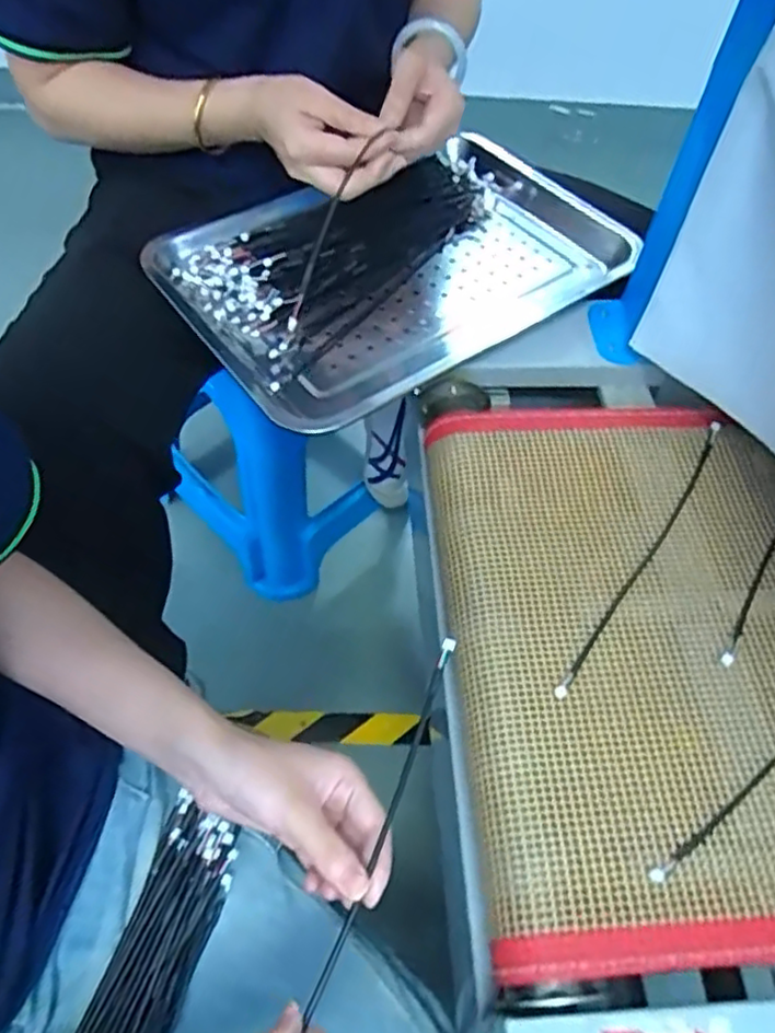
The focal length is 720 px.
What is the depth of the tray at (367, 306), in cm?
66.5
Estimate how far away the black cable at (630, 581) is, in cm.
52.1
